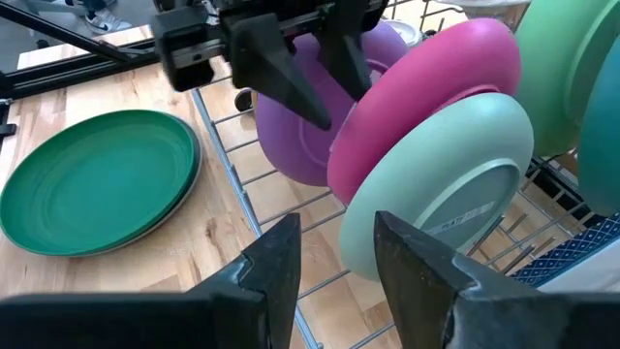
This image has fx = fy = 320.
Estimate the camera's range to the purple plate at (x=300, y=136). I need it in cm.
It's about 30.7 centimetres away.
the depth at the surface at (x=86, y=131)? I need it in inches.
Depth: 20.0 inches.
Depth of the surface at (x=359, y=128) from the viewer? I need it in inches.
Its depth is about 8.2 inches.
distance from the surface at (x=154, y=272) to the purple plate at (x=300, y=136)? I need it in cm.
Roughly 25.0 centimetres.
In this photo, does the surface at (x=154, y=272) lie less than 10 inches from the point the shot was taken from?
No
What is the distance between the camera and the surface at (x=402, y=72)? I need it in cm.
It's roughly 19.8 centimetres from the lens.
